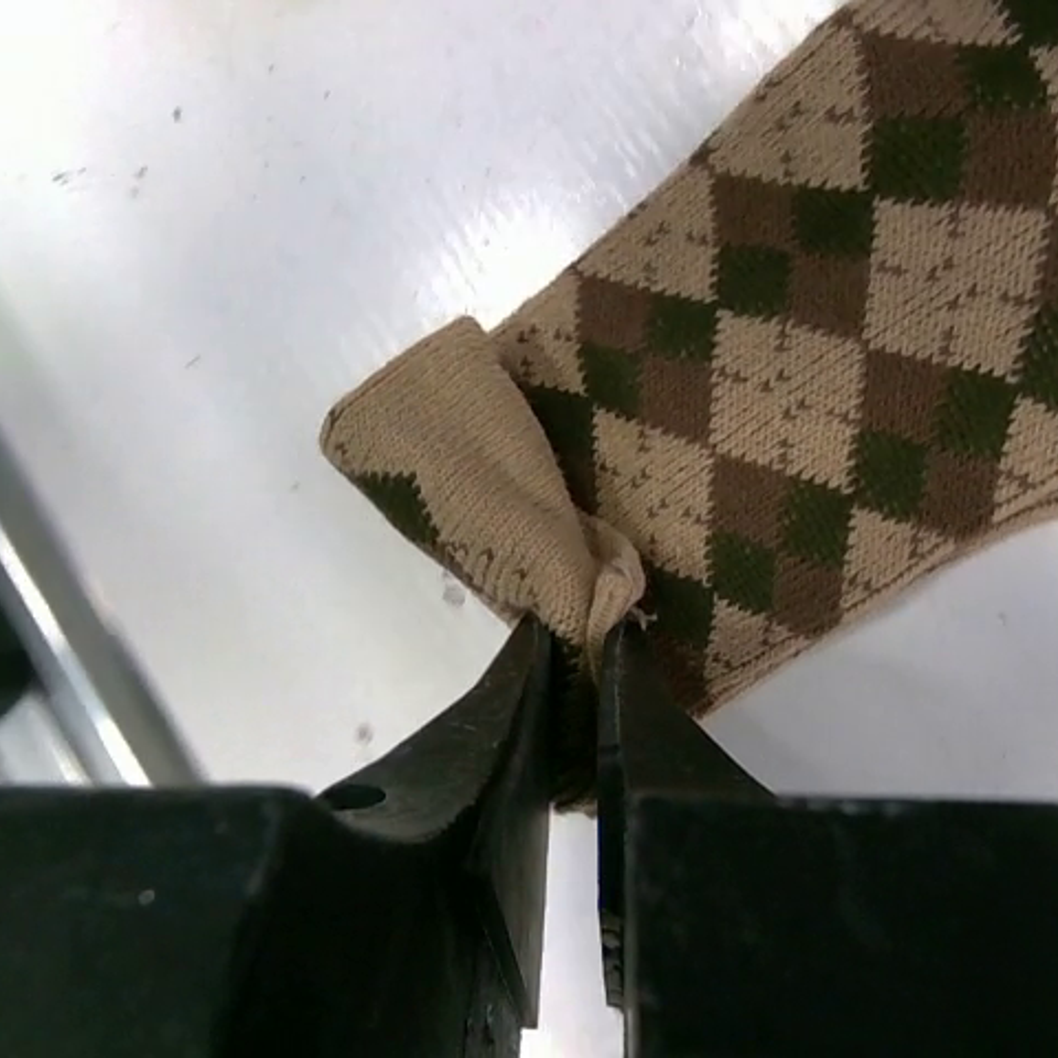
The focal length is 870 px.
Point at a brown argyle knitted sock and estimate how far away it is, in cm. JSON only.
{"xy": [966, 287], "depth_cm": 13.3}
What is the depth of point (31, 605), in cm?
21.3
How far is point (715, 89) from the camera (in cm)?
14.8
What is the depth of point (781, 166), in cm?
14.1
